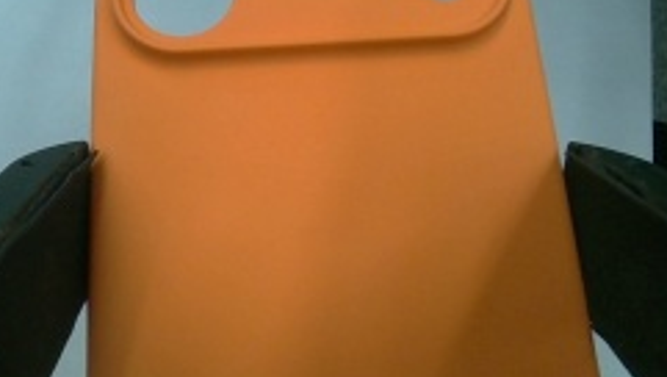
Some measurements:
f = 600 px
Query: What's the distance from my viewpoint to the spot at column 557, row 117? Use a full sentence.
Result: From where the picture was taken, the spot at column 557, row 117 is about 230 mm away.
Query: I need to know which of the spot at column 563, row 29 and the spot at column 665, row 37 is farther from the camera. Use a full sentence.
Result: In this photo, of the spot at column 563, row 29 and the spot at column 665, row 37, the more distant one is the spot at column 665, row 37.
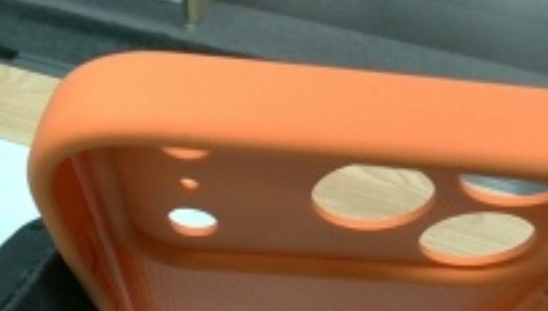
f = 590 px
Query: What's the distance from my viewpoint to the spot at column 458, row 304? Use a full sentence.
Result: From where the picture was taken, the spot at column 458, row 304 is about 88 mm away.
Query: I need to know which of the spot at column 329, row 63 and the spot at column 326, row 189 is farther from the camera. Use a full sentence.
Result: In this photo, of the spot at column 329, row 63 and the spot at column 326, row 189, the more distant one is the spot at column 329, row 63.
